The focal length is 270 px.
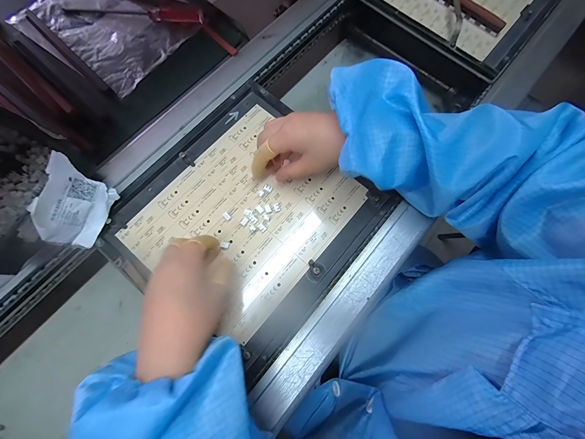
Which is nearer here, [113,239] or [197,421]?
[197,421]

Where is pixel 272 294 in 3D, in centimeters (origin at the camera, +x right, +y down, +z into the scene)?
(-2.4, 9.1, 32.8)

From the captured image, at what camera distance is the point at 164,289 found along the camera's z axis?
241 millimetres

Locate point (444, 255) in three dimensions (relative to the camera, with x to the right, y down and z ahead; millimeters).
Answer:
(353, 82, 629)

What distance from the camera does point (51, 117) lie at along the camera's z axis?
35.3 centimetres

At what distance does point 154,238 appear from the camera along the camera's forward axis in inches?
13.45

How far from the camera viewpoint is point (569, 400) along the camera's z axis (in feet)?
0.52

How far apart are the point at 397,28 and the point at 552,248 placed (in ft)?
1.33

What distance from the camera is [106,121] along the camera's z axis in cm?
37.2

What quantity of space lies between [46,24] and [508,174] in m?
0.66

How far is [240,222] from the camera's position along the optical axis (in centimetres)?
34.5

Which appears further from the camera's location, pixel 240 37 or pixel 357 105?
pixel 240 37

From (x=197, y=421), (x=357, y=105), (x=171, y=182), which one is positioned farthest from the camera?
(x=171, y=182)

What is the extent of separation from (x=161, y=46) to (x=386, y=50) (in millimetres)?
402

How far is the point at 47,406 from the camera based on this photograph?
385 millimetres

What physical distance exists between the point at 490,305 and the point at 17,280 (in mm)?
511

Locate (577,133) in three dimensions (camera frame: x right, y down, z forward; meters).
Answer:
(0.256, -0.078, 0.244)

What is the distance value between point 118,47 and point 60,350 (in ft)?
1.50

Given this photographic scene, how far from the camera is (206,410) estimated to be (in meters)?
0.21

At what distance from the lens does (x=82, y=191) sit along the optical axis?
308mm

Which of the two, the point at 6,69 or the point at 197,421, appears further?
the point at 6,69

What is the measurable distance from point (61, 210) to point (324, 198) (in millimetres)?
304

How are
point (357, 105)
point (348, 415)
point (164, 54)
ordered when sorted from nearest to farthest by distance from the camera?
point (357, 105) < point (348, 415) < point (164, 54)
